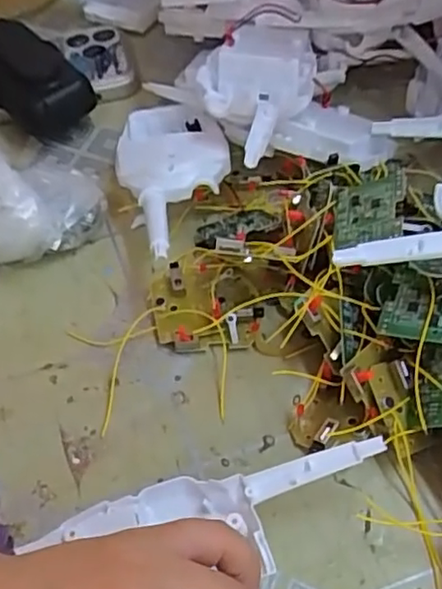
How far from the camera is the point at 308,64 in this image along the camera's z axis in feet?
1.343

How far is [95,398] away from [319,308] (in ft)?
0.386

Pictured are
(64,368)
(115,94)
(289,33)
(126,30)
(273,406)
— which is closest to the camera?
(273,406)

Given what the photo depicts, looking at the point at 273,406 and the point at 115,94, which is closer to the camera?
the point at 273,406

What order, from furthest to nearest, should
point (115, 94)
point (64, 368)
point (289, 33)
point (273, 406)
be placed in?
1. point (115, 94)
2. point (289, 33)
3. point (64, 368)
4. point (273, 406)

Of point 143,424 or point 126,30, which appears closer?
point 143,424

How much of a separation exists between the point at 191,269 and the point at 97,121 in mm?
171

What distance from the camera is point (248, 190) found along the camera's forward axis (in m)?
0.402

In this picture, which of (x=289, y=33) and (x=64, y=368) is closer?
(x=64, y=368)

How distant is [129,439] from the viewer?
290 millimetres

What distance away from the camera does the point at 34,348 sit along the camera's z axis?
338 millimetres

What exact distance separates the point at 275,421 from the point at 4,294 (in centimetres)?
17.6

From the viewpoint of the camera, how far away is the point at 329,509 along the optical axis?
26.0 cm

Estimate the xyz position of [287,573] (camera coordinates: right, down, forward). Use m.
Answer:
(0.027, 0.115, 0.239)

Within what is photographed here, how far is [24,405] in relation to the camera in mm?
310

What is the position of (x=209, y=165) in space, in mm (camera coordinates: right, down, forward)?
(-5, -65, 369)

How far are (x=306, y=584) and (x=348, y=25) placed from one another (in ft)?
1.162

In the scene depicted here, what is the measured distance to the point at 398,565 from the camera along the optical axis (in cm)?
23.9

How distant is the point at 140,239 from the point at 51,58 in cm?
15.3

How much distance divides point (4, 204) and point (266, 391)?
16.9 cm

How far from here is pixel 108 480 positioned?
0.904 feet

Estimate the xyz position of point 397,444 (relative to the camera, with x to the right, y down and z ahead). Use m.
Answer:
(0.078, 0.067, 0.264)

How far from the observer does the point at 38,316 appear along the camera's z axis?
1.167 ft
